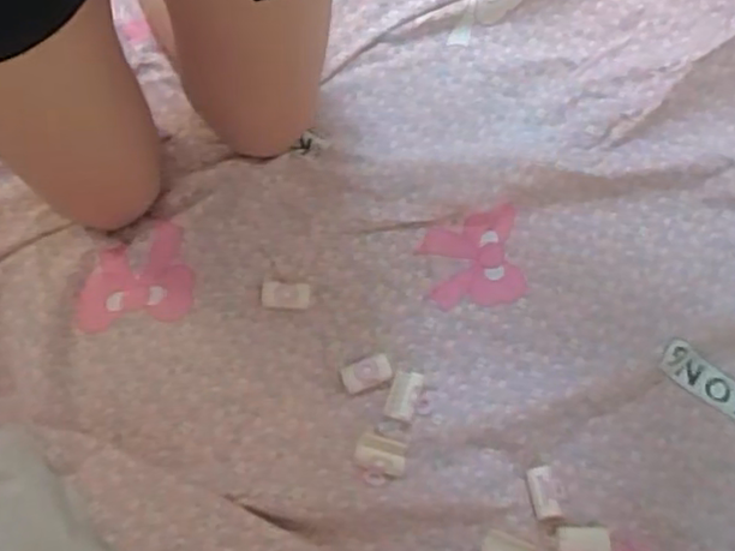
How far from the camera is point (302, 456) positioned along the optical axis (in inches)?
27.34

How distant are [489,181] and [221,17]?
1.005 ft

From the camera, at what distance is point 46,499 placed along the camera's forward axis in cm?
61.6

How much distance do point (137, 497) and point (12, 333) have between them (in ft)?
0.65

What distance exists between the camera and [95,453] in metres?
0.64

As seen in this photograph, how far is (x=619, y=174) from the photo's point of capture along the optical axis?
0.78m

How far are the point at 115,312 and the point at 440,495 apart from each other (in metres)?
0.34

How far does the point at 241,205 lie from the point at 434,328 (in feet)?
0.74

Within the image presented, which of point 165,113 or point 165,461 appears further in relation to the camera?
point 165,113

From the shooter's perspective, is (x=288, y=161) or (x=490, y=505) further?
(x=288, y=161)

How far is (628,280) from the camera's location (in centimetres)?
77.3

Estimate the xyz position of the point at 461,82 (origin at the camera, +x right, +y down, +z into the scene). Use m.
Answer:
(0.100, -0.207, 0.812)

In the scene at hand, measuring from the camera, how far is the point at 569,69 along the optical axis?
84.0cm

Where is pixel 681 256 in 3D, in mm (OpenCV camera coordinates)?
(323, -21, 802)

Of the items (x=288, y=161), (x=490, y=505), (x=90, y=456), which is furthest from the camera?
(x=288, y=161)

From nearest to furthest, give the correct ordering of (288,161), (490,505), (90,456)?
(90,456) < (490,505) < (288,161)

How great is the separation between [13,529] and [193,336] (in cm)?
21.6

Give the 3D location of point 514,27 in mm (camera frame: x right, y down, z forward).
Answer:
(164, -278, 847)

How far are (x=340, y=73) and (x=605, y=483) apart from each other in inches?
19.16

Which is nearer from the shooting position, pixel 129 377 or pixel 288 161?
pixel 129 377

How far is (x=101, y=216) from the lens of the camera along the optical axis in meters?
0.69

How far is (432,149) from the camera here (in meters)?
0.81

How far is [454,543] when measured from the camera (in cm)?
70.5
